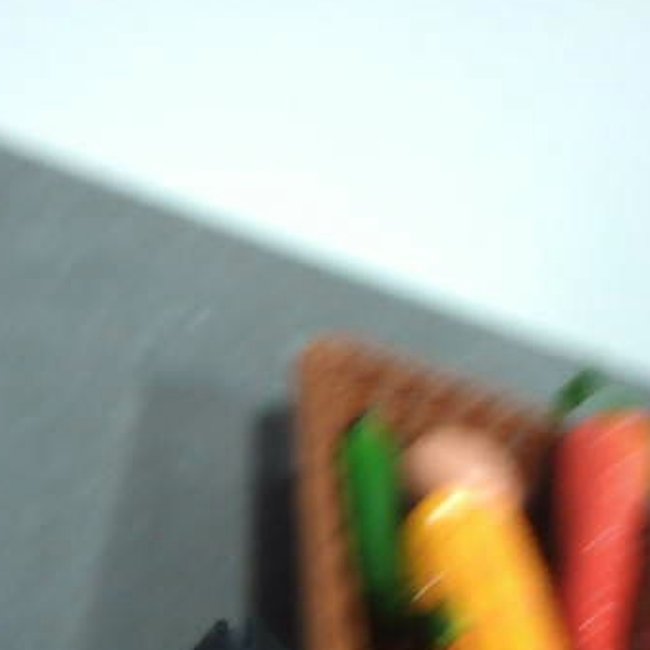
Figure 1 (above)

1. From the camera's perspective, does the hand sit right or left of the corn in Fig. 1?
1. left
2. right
1.
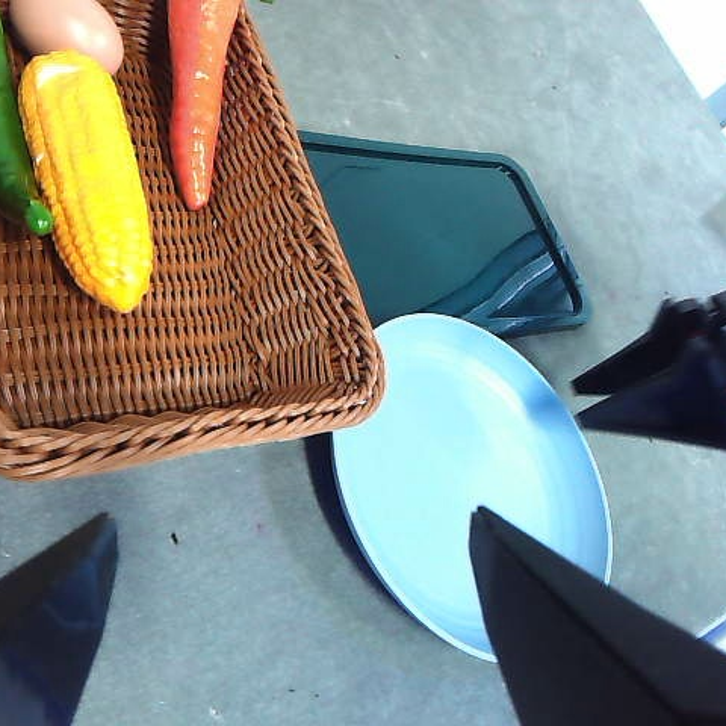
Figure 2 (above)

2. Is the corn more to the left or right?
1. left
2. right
1.
